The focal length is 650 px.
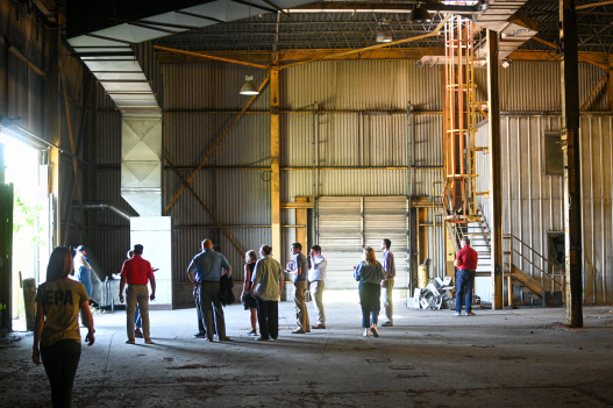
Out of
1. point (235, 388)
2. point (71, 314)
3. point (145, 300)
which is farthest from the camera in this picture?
point (145, 300)

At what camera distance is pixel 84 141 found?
2377cm

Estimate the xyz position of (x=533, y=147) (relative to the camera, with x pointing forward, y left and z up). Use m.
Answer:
(21.40, -7.54, 1.90)

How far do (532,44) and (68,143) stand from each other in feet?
57.5

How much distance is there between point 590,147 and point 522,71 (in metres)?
5.26

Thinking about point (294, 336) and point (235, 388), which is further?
point (294, 336)

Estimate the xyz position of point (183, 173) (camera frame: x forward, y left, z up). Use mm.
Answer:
(24867, 4675, 1147)

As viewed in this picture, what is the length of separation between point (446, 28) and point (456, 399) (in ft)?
56.7

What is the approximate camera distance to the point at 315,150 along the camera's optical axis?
82.3 ft

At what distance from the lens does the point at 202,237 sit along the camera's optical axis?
81.5ft

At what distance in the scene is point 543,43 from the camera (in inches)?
935

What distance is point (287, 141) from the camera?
25.1m

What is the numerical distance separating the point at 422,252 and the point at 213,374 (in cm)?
1681

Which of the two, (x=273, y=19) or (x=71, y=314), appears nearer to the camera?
(x=71, y=314)

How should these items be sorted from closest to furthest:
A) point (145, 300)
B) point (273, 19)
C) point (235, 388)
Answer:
point (235, 388) < point (145, 300) < point (273, 19)

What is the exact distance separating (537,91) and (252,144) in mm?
11378

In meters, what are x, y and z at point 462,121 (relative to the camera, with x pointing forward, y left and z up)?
(21.66, -5.23, 2.77)

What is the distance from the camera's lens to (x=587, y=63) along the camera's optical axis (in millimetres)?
25563

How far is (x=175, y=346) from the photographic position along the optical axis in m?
12.0

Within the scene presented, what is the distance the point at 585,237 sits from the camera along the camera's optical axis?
21320 millimetres

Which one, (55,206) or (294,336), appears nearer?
(294,336)

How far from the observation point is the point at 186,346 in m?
12.0

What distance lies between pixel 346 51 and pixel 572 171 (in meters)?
11.9
